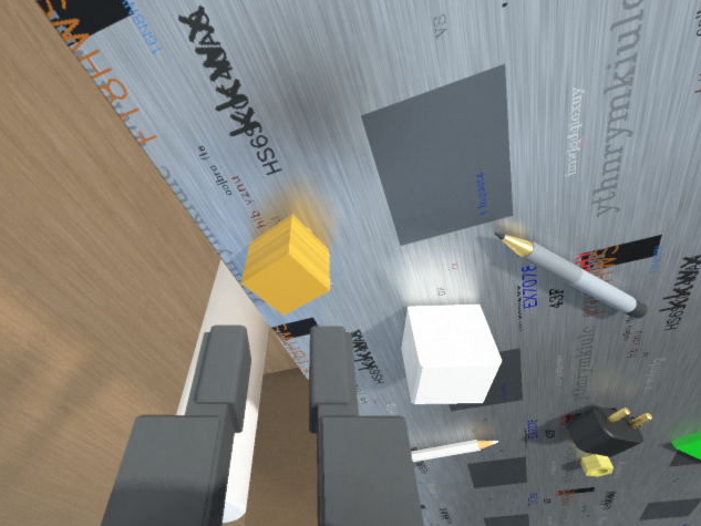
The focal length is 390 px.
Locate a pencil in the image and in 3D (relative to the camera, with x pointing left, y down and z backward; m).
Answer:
[450,450], at (-0.078, 0.149, -0.321)

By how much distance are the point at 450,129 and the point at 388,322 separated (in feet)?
0.361

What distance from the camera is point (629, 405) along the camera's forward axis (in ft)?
0.958

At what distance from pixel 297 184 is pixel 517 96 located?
8.4 centimetres

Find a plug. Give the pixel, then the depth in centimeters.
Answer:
(606,431), 27.5 centimeters

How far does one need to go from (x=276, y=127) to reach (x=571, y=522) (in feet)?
1.841

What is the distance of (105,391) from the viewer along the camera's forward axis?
1.578 meters

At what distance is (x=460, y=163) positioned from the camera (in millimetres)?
155

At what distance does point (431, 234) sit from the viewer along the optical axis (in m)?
0.178

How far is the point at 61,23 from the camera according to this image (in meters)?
0.113

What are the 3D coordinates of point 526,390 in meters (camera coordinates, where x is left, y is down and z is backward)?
(-0.116, 0.085, -0.273)

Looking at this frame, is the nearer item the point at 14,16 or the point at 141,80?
the point at 141,80

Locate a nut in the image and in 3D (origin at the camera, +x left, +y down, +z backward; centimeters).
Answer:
(596, 465), at (-20.0, 16.7, -34.2)

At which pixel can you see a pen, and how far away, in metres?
(574, 276), 0.188 metres

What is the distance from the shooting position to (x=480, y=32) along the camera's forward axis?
12.5cm

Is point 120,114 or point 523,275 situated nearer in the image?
point 120,114

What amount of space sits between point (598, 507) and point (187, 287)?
109.2 centimetres

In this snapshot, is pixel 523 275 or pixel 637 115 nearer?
pixel 637 115

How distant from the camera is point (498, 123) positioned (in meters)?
0.145

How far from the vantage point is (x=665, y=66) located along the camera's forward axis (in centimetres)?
13.7

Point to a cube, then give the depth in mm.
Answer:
[287,266], 151 mm

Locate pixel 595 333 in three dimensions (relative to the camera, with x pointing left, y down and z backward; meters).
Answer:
(-0.136, 0.040, -0.233)
